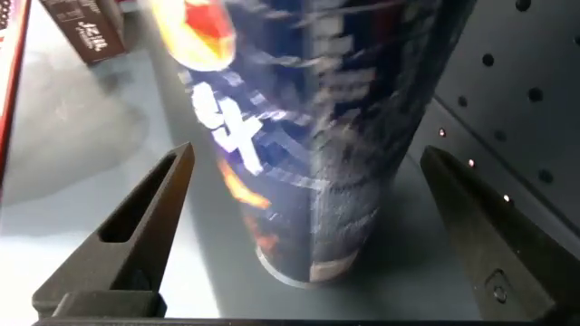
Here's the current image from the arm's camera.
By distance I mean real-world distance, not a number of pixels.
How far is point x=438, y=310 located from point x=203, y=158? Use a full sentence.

A string stretched from point x=438, y=310 to point x=203, y=158 would measure 19.5cm.

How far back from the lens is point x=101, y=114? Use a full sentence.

Measured from the camera, point x=101, y=114 is 27.1cm away.

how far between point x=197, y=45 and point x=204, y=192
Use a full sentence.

The direct distance between point x=197, y=45 and point x=204, y=192 works out to 17.5cm.

